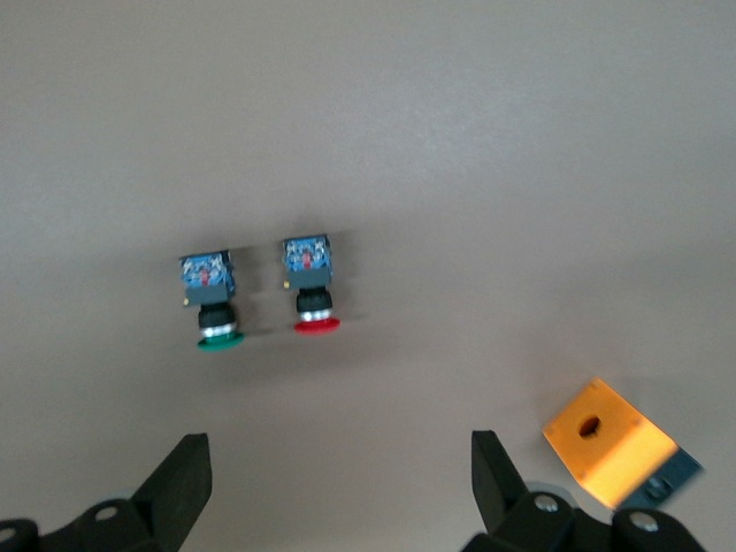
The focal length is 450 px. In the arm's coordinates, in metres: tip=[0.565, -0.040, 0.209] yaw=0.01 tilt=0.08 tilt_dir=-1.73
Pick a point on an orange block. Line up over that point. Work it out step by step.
Orange block: at (602, 437)
Going straight down, the gripper lands at: (358, 298)
Gap right in the picture ≈ 0.192 m
Gap up in the picture ≈ -0.104 m
Picture right, in the arm's axes = (cos(yaw), sin(yaw)) = (cos(0.01), sin(0.01)) = (1.000, 0.010)
Picture up, in the arm's axes = (-sin(yaw), cos(yaw)) = (-0.010, 1.000)
Move = gap right × picture right + gap up × picture up = 0.192 × (1.000, 0.010) + (-0.104) × (-0.010, 1.000) = (0.193, -0.102) m
New position = tip + move = (0.565, -0.040) + (0.193, -0.102) = (0.758, -0.142) m
Distance to move = √(0.193² + (-0.102)²) = 0.218 m
Lined up before moving (within 0.02 m)? 0.218 ≥ 0.02, so no
